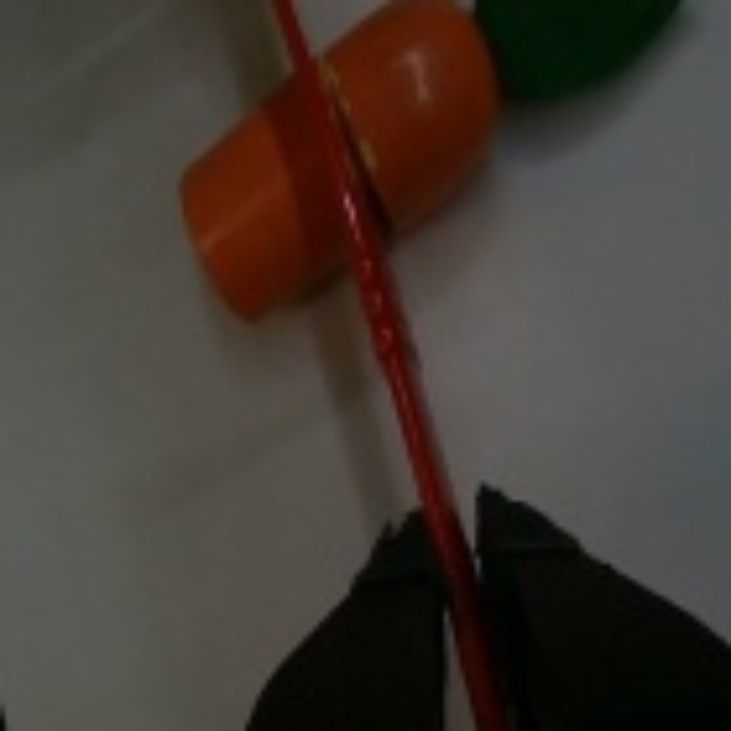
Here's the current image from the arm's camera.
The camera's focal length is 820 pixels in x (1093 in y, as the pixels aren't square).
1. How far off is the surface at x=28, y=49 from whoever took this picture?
Maybe 26.1 centimetres.
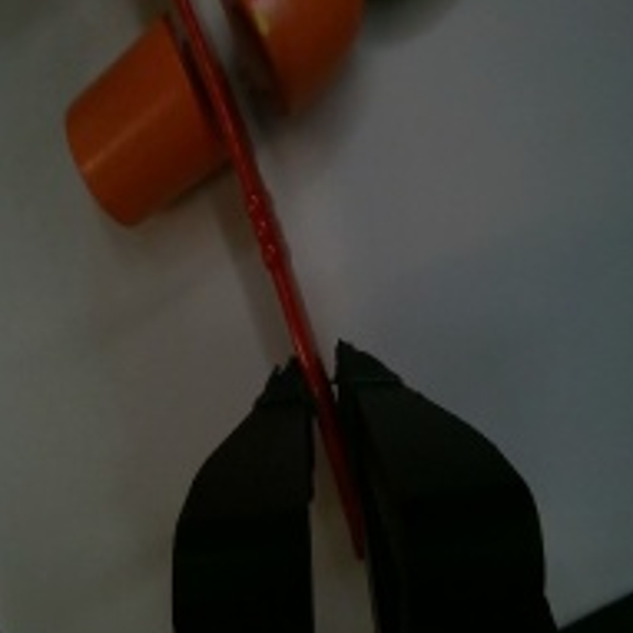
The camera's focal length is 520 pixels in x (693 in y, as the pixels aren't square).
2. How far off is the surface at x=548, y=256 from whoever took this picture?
Maybe 15.8 centimetres.
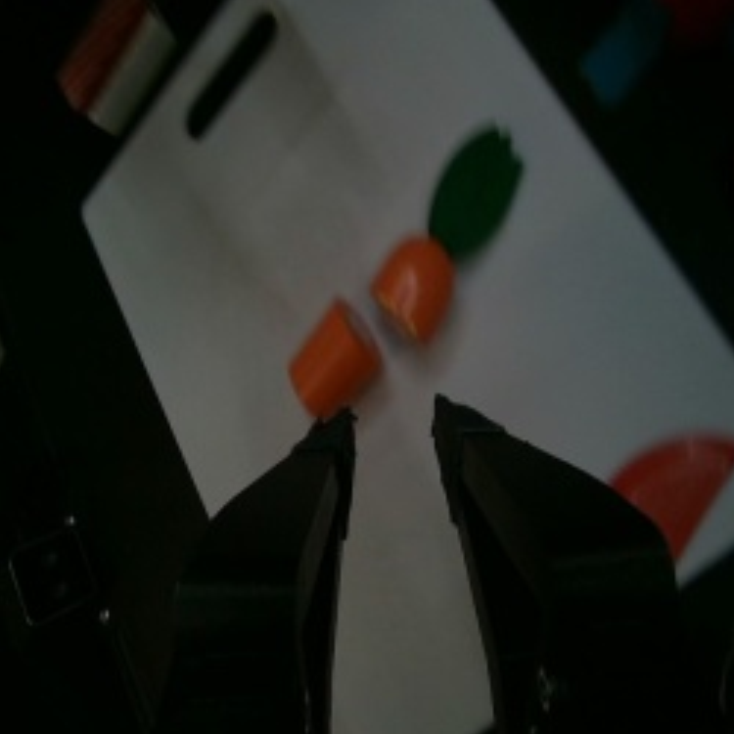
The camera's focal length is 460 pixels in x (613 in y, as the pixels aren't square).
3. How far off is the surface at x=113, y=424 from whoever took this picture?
Maybe 31.8 centimetres.
